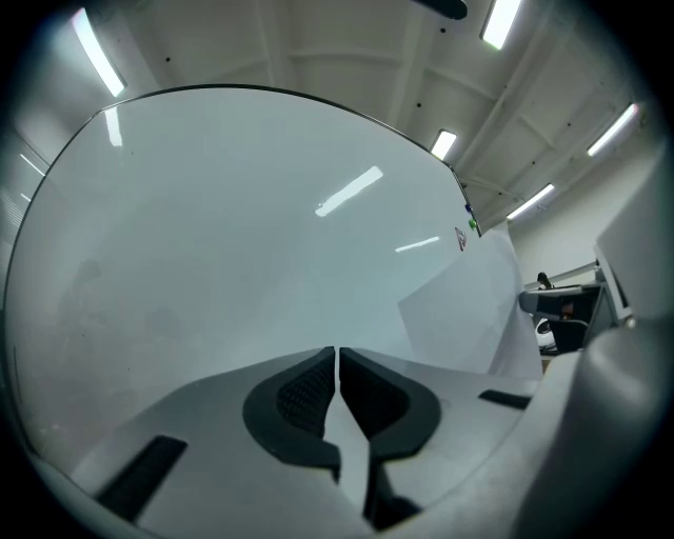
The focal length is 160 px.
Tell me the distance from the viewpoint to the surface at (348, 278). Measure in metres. 0.169 m
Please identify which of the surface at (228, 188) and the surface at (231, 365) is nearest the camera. the surface at (231, 365)
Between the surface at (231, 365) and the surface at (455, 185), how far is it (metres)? 0.654 m
